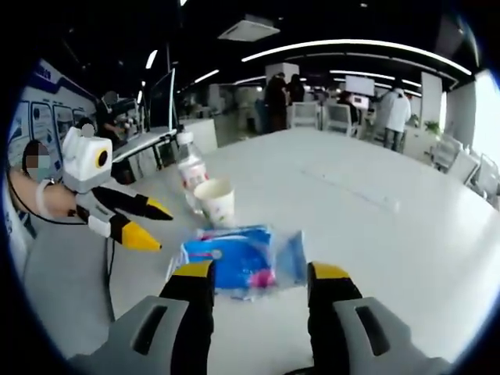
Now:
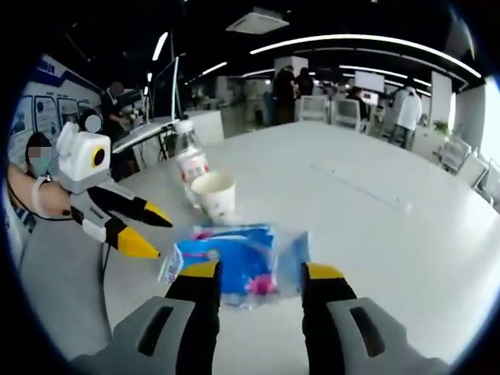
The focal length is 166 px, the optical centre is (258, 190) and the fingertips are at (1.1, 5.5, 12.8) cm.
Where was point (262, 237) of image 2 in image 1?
[261, 236]
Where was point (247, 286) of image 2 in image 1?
[248, 280]
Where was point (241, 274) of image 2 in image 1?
[243, 269]
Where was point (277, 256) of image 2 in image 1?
[274, 253]
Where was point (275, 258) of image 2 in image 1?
[273, 254]
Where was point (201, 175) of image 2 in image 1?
[201, 182]
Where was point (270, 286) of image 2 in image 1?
[270, 278]
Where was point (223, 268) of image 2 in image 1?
[218, 268]
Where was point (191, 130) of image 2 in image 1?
[192, 141]
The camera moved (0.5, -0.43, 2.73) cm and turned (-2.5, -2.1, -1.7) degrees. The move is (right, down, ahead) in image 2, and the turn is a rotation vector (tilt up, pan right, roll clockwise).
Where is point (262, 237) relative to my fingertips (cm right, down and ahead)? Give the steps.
In image 1: (261, 236)
Lens distortion: small
With the camera's turn undone = (261, 236) rotated by (2.5, 2.1, 1.7) degrees = (266, 228)
Disparity in y = 228 - 237 = -9 px, too small to triangulate
Depth by eye ≈ 20.1 cm
Right of the camera ≈ 0.5 cm
Down from the camera ≈ 5.9 cm
Offset = (right, down, depth) - fingertips = (0.5, 5.9, 20.1) - (1.1, 5.5, 12.8) = (-0.6, 0.4, 7.3) cm
Between the fingers? no
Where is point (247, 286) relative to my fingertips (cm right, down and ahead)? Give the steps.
In image 1: (248, 280)
Lens distortion: noticeable, but triangulation still works here
With the camera's turn undone = (248, 280) rotated by (2.5, 2.1, 1.7) degrees = (252, 270)
Disparity in y = 270 - 286 = -16 px
Pixels from centre = 270 - 190 = 80 px
Depth = (focal length * move down - pixels from centre * move ahead) / disparity = (166 * (-0.43) - 80 * 2.73) / (-16) = (-71.38 - 218.4) / (-16) = -289.78 / (-16) = 18.1 cm
Right of the camera ≈ -1.4 cm
Down from the camera ≈ 12.0 cm
Offset = (right, down, depth) - fingertips = (-1.4, 12.0, 18.1) - (1.1, 5.5, 12.8) = (-2.5, 6.5, 5.3) cm
Between the fingers? no
